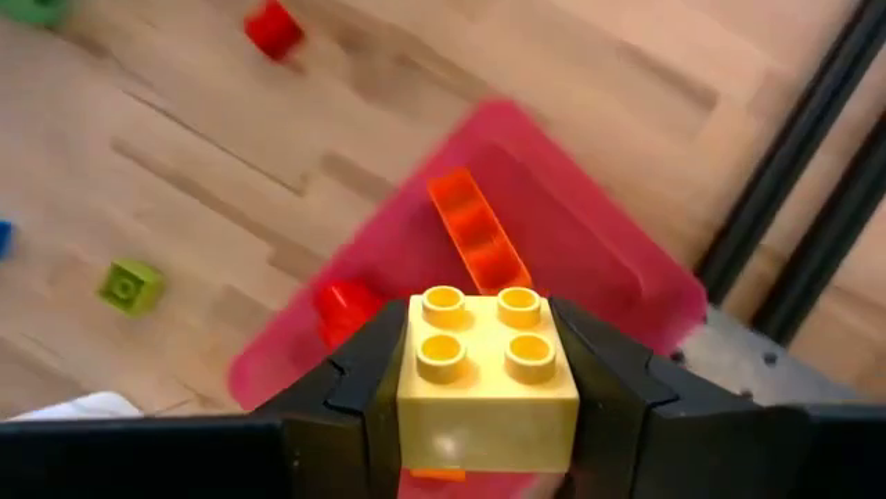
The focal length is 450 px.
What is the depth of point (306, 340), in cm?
32.9
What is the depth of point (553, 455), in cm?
8.1
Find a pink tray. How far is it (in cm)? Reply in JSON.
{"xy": [595, 262], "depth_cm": 33.2}
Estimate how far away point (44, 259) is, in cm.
35.5
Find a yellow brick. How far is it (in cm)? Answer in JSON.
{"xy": [487, 394], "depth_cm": 7.8}
